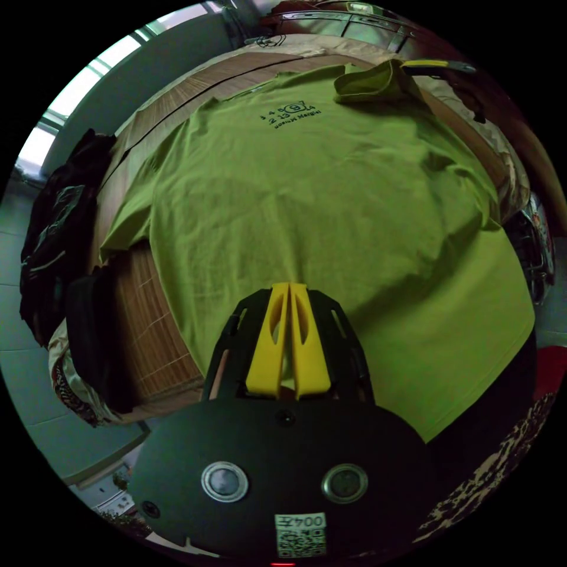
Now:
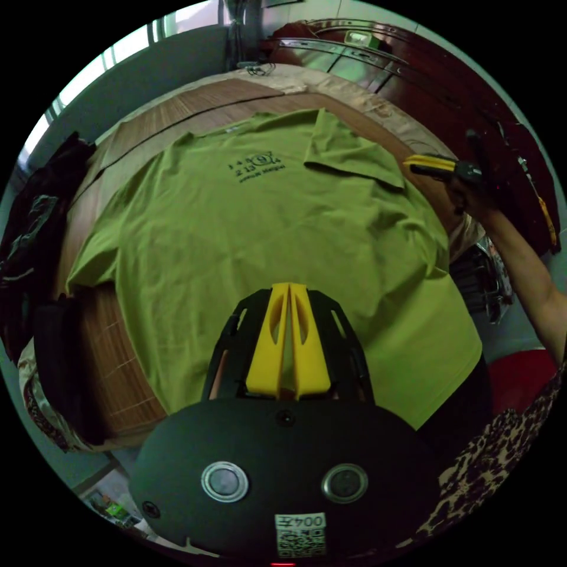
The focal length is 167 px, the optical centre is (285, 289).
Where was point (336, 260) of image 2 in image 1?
[392, 195]
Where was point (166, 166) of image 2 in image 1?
[194, 128]
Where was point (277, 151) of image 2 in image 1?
[310, 100]
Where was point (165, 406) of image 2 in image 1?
[199, 363]
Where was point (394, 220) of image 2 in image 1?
[444, 164]
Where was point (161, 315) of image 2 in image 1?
[198, 262]
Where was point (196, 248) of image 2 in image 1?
[235, 191]
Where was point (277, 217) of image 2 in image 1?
[321, 154]
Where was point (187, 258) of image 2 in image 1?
[226, 202]
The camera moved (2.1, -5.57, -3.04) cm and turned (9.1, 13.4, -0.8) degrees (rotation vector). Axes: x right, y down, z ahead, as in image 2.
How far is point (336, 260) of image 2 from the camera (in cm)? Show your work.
Same point in image 1: (392, 195)
Lens distortion: too large to triangulate
Depth by eye ≈ 28.6 cm
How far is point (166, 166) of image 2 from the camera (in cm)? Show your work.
Same point in image 1: (194, 128)
Lens distortion: too large to triangulate
Depth by eye ≈ 32.6 cm
